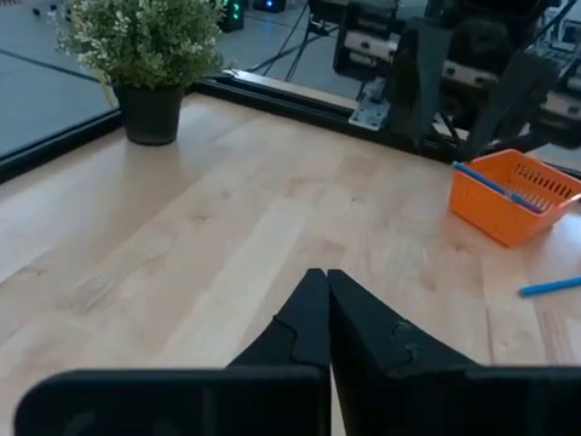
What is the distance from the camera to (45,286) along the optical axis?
0.30m

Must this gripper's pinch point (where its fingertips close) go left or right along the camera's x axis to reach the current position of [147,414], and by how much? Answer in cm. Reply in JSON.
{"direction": "left", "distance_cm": 2.4}

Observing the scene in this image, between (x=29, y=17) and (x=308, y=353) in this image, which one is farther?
(x=29, y=17)

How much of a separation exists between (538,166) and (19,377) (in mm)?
603

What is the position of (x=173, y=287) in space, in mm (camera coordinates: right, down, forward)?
(-96, 57, 323)

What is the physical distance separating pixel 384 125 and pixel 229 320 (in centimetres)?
45.0

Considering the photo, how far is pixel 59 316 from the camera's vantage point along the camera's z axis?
0.28 m

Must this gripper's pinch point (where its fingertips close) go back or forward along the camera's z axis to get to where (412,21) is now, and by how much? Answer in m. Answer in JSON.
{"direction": "forward", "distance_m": 0.140}

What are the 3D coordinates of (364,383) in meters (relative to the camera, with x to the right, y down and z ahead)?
(0.013, 0.029, 0.069)

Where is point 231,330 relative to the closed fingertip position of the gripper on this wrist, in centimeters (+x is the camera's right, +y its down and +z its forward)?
(-5.5, 6.5, 18.7)

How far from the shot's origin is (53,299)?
295 millimetres

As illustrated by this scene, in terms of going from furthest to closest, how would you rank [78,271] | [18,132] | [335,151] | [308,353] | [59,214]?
1. [18,132]
2. [335,151]
3. [59,214]
4. [78,271]
5. [308,353]

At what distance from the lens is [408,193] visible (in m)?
0.51

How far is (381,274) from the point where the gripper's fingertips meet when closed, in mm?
278

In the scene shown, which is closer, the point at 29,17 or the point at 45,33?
the point at 45,33

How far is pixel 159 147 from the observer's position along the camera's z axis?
1.687 ft

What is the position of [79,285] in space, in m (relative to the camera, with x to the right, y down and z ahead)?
(-0.168, 0.053, 0.309)

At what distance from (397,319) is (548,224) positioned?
1.635ft

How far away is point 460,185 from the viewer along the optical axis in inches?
18.49

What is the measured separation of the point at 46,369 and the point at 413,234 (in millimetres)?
358

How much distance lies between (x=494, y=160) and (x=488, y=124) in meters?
0.35

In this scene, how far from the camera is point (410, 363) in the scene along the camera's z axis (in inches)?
2.28

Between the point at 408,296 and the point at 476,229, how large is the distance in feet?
0.55

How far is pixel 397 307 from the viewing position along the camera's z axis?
34.3cm

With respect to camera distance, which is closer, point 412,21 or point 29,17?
point 412,21

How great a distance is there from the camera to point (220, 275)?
1.120ft

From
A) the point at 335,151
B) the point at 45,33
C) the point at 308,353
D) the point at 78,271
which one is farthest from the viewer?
the point at 45,33
